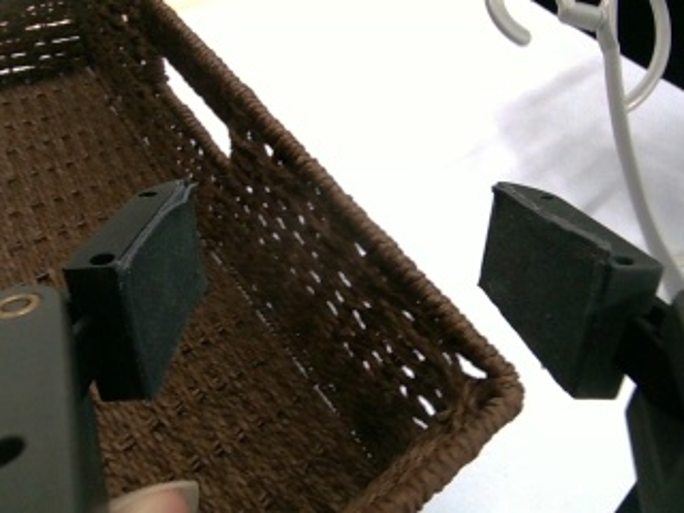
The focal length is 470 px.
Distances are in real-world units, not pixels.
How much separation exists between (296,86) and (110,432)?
0.301 meters

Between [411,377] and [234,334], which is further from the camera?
[234,334]

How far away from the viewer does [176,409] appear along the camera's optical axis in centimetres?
21.5

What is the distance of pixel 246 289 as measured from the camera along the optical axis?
25.7 centimetres

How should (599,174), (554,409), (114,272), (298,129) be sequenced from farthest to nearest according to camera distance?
(599,174) → (298,129) → (554,409) → (114,272)

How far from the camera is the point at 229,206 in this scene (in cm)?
23.7

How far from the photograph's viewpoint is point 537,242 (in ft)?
0.321

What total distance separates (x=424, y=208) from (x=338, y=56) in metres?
0.192

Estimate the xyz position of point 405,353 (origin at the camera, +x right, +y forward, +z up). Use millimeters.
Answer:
(21, 162, -34)

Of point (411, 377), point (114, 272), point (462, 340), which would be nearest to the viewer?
point (114, 272)

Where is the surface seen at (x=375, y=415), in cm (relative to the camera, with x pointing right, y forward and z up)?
(1.4, 20.0, -6.8)

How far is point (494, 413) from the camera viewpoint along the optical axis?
12.2 cm

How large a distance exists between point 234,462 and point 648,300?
18.3cm

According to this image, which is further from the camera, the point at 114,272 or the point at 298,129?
the point at 298,129

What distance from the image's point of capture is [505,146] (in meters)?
0.405

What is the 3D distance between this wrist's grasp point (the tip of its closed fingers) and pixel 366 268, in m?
0.055

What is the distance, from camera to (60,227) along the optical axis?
259mm

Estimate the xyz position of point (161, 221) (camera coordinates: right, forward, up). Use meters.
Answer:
(-0.036, 0.089, 0.007)

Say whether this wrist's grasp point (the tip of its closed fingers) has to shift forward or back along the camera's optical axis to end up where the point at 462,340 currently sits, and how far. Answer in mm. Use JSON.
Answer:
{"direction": "forward", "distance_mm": 31}

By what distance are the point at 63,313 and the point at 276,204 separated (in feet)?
0.423

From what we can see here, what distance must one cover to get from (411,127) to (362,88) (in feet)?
0.196

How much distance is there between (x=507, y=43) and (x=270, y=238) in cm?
44.0

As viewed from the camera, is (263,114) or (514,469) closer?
(263,114)

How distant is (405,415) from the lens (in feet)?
0.586

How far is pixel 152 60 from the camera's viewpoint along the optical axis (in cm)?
24.7

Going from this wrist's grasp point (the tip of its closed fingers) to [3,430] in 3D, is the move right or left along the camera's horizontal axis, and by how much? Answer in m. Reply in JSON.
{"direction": "left", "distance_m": 0.037}

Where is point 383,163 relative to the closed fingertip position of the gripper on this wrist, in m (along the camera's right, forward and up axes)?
(0.033, 0.249, 0.067)
